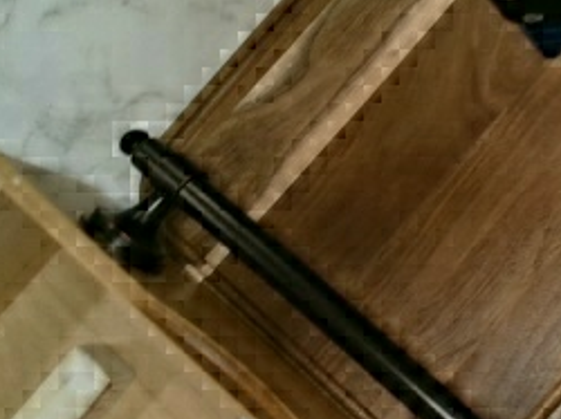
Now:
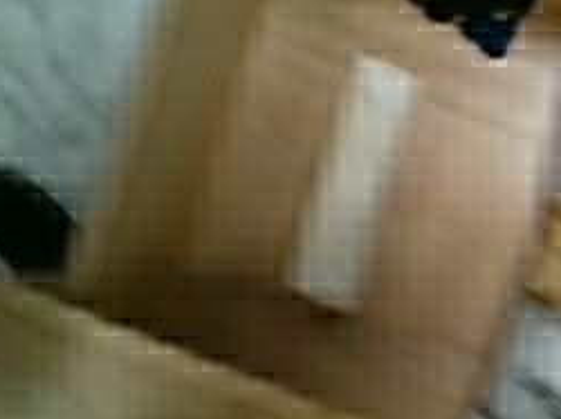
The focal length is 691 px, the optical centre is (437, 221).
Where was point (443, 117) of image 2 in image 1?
[139, 397]
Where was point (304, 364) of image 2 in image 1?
out of view
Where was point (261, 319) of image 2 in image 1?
out of view
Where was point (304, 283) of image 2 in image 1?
out of view
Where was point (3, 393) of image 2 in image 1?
out of view
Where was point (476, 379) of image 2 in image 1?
out of view
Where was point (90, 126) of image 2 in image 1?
out of view
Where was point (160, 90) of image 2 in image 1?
out of view
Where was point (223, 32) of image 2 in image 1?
out of view
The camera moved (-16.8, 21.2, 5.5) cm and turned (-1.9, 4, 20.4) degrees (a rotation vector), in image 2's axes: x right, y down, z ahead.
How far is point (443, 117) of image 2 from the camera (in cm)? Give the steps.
Same point in image 1: (139, 397)
Lens distortion: small
Corrected for the turn = (139, 397) rotated by (1.9, -4, -20.4) degrees = (163, 481)
Parallax in y = 481 - 117 = 364 px
Pixels from centre = 481 - 221 = 260 px
Depth = (focal length · move down - pixels from centre · move ahead) / parallax = (691 · 21.2 - 260 · 5.5) / 364 = (14649.2 - 1430) / 364 = 13219.2 / 364 = 36.3 cm
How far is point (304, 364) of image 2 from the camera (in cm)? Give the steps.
Same point in image 1: out of view, so can't triangulate
Estimated depth ≈ 35.4 cm
